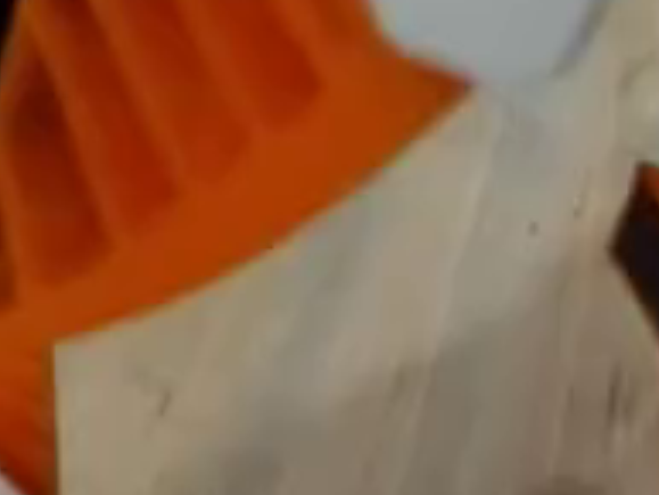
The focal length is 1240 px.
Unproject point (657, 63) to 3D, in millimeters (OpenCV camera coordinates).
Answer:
(140, -83, 590)

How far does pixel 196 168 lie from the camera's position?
4.65 inches

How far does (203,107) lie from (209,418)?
26.8 centimetres

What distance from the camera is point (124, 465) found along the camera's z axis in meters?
0.36

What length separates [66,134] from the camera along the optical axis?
126 mm

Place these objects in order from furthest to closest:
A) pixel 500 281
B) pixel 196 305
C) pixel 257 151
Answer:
1. pixel 500 281
2. pixel 196 305
3. pixel 257 151

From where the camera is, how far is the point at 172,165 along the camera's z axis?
119 millimetres

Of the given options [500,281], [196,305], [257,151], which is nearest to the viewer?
[257,151]

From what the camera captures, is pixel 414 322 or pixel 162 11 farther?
pixel 414 322

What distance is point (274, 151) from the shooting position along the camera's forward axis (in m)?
0.11

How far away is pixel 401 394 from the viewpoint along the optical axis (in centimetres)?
40.4

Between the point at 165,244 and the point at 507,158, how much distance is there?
15.78 inches

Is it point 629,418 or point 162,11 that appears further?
point 629,418

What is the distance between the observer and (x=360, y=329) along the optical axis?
1.385 feet

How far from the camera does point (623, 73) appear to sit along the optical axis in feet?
1.89

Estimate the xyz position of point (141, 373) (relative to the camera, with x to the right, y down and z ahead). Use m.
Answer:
(-0.058, 0.039, 0.388)

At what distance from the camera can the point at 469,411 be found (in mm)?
404

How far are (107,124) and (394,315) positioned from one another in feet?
1.03

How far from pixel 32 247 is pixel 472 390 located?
0.978 ft

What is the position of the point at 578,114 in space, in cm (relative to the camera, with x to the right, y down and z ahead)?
(10.0, -5.6, 54.7)

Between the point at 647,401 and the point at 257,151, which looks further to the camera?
the point at 647,401

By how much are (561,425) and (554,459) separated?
15 millimetres

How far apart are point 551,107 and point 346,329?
173 millimetres
